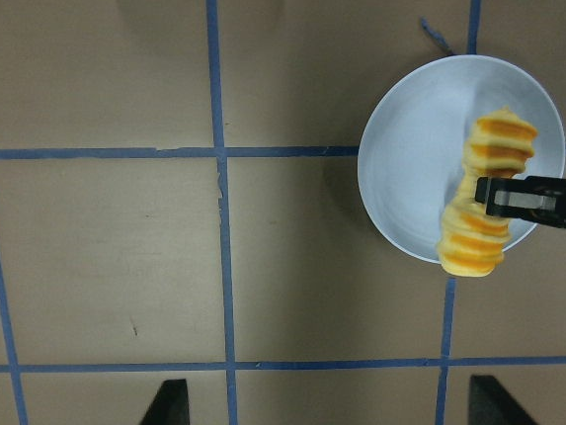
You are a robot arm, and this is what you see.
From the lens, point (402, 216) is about 46.8 centimetres away.
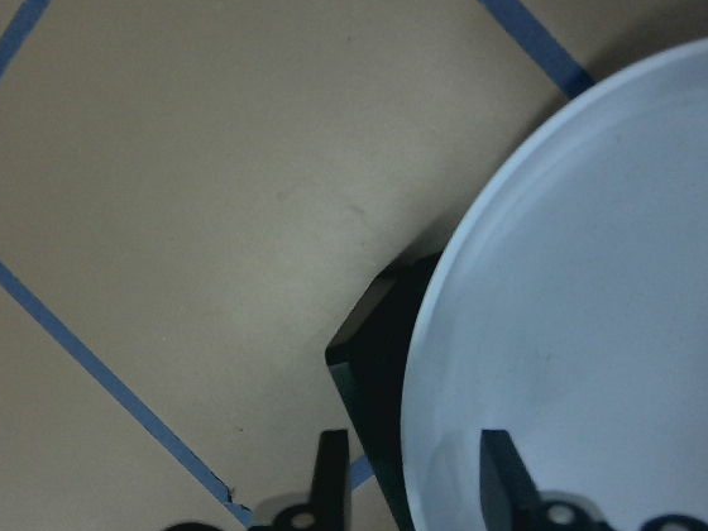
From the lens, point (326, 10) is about 21.2 centimetres away.
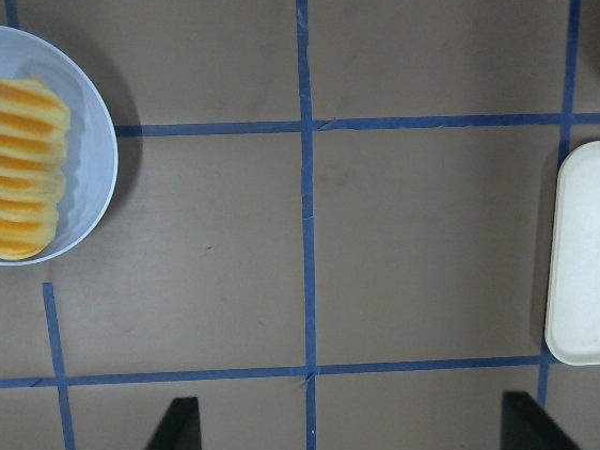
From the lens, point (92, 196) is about 44.6 centimetres away.
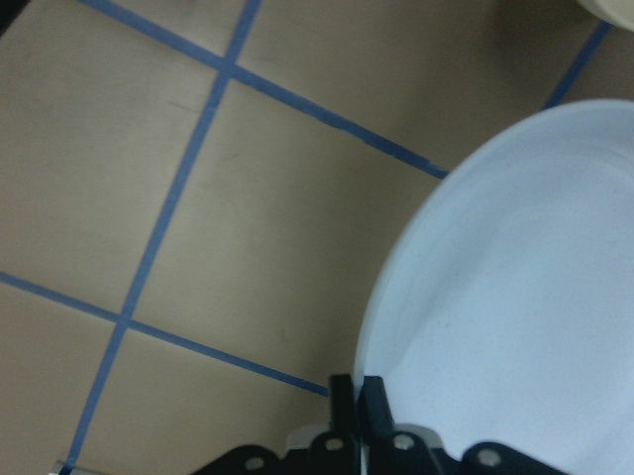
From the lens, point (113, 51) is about 33.2 centimetres away.
